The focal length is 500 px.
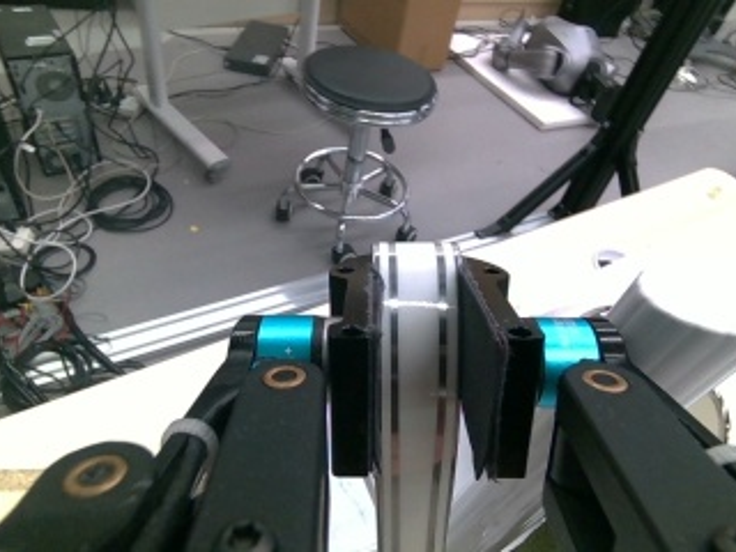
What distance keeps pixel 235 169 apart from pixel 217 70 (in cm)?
66.4

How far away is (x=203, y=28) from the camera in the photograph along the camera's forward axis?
86.68 inches

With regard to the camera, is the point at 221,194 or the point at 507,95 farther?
the point at 507,95

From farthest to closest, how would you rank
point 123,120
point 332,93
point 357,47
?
1. point 123,120
2. point 357,47
3. point 332,93

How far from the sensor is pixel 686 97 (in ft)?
8.460

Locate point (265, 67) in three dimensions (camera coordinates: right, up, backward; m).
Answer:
(-0.409, 0.831, -1.986)

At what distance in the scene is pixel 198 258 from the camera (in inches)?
49.82

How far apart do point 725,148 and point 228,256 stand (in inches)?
88.30

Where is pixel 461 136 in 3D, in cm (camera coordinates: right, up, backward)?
(35.9, 53.7, -192.9)

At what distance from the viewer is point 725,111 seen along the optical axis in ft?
8.327

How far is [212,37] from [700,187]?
206.0cm

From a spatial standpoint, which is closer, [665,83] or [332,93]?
[332,93]

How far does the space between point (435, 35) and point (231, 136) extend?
1118 millimetres

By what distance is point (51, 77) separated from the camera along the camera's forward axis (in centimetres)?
123.1

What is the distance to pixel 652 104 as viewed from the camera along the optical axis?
134.0 cm

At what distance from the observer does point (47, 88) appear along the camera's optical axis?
1.238 meters

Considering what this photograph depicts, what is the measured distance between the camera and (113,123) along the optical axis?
5.166 feet
